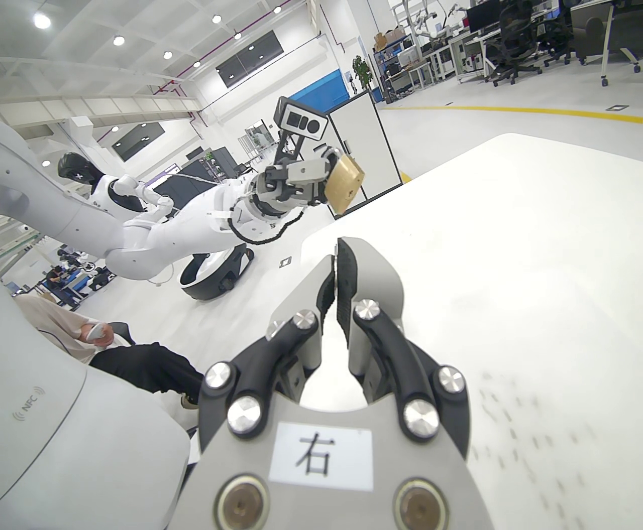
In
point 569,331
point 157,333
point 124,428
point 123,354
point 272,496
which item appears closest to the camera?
point 272,496

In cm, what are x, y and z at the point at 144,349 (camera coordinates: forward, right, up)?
(85.6, -65.0, -35.9)

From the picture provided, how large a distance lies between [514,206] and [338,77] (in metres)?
1.81

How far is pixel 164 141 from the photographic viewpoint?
570.9cm

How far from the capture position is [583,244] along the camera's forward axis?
0.828ft

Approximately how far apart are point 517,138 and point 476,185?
181 millimetres

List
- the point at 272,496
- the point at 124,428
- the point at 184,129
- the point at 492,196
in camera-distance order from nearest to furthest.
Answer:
the point at 272,496, the point at 124,428, the point at 492,196, the point at 184,129

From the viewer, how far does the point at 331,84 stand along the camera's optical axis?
1.73 metres

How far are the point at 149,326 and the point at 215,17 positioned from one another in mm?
6084

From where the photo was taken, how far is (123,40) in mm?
3842

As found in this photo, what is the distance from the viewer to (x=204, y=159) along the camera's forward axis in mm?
4270

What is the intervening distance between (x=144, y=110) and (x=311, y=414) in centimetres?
738.2

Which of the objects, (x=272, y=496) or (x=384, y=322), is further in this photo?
(x=384, y=322)

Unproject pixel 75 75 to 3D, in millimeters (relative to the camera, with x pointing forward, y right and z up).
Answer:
(3743, -4316, 3129)

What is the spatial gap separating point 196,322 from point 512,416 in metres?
2.44

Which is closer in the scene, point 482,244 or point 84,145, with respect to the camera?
point 482,244

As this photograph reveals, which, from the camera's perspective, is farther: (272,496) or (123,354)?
(123,354)

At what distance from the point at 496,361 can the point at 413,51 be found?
22.857 feet

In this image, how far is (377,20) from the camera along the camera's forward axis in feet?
16.22

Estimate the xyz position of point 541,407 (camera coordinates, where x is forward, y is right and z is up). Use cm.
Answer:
(17.3, 17.5, -12.3)

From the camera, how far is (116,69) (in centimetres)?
431.0

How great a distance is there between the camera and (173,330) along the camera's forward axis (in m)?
2.28

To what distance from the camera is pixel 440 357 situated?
25.0 centimetres
